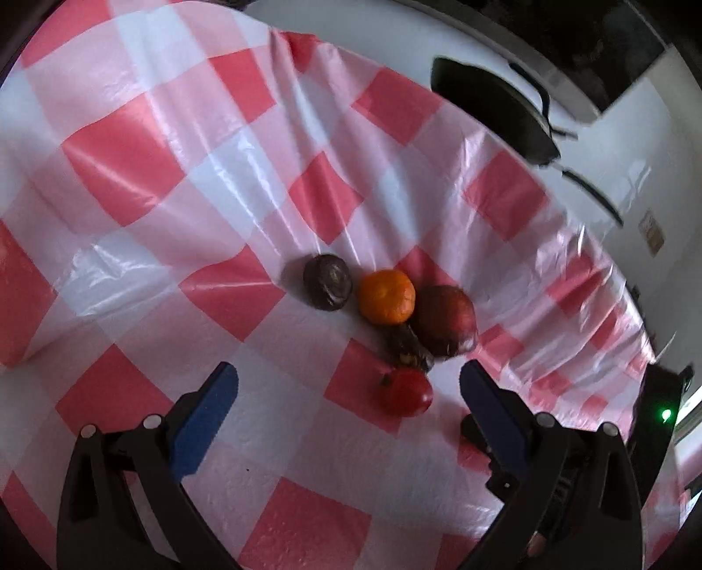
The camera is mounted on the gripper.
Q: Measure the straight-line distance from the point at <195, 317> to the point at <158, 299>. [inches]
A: approximately 1.0 inches
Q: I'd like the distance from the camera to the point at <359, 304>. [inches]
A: approximately 8.0 inches
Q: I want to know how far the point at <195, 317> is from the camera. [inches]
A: approximately 5.6 inches
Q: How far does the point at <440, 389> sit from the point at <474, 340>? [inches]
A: approximately 1.9 inches
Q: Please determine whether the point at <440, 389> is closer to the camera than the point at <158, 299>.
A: nope
